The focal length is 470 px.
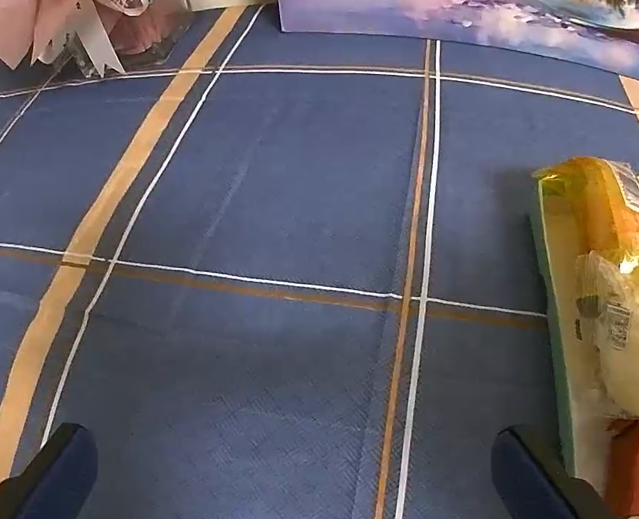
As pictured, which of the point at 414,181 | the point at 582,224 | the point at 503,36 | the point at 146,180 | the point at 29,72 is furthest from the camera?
the point at 29,72

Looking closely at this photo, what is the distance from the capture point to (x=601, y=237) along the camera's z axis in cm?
20.3

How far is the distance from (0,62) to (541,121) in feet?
2.377

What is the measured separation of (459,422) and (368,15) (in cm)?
38.4

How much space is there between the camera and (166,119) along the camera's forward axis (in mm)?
384

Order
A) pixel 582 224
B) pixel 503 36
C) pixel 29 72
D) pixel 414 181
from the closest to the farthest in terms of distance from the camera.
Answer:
pixel 582 224
pixel 414 181
pixel 503 36
pixel 29 72

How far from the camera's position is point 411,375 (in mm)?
236

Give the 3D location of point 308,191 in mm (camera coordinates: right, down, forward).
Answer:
(-7, -46, 316)

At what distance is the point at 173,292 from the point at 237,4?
41.0cm

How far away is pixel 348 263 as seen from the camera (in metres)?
0.279

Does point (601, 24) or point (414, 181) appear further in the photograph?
point (601, 24)

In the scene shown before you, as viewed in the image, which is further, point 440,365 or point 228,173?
point 228,173

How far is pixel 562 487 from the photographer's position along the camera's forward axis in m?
0.077

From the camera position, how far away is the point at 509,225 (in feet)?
0.939

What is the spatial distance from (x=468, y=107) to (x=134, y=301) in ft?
0.962

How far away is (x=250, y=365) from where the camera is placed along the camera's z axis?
247 mm

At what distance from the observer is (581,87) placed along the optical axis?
371mm

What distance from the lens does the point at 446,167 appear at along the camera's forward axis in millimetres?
319

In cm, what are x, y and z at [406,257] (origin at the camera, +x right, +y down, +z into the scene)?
(5.2, -0.1, 27.8)

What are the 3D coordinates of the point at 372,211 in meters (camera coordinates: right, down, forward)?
(0.034, -0.031, 0.301)

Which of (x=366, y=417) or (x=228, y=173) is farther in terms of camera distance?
(x=228, y=173)

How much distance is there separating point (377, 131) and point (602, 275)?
0.209m

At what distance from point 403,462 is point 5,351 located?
0.862ft
